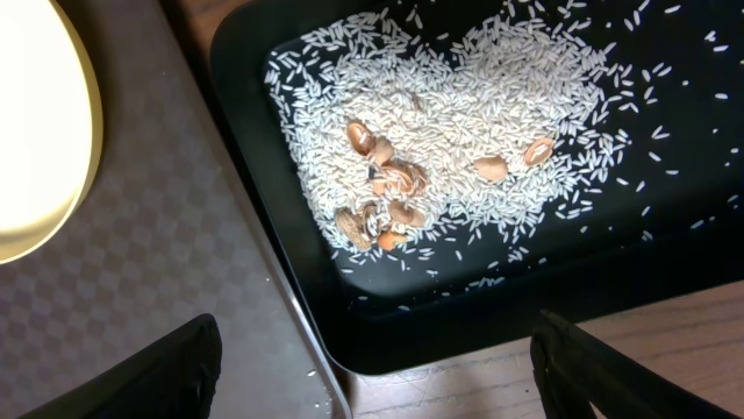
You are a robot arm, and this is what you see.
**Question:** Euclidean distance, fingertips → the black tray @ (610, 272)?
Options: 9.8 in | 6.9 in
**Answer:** 6.9 in

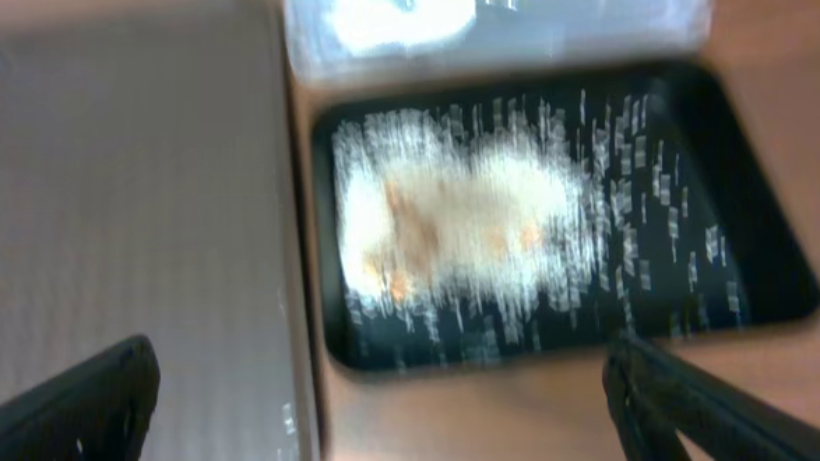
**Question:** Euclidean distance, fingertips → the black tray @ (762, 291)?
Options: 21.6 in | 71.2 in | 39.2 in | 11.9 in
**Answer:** 11.9 in

